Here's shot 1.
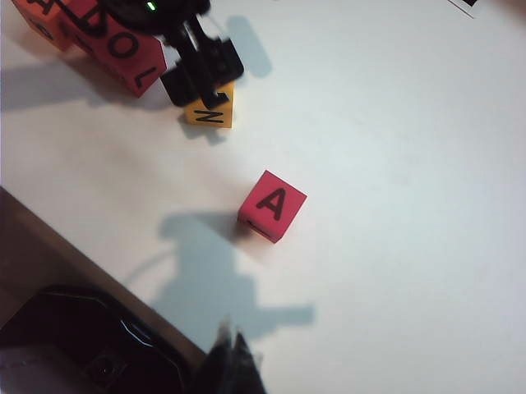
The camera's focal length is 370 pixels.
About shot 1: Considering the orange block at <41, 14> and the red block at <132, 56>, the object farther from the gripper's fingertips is the orange block.
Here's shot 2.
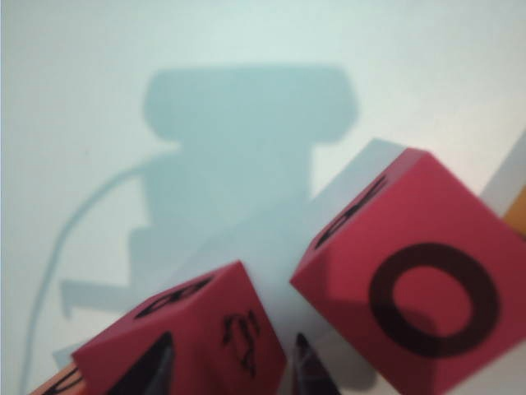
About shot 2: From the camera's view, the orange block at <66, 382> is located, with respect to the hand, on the left.
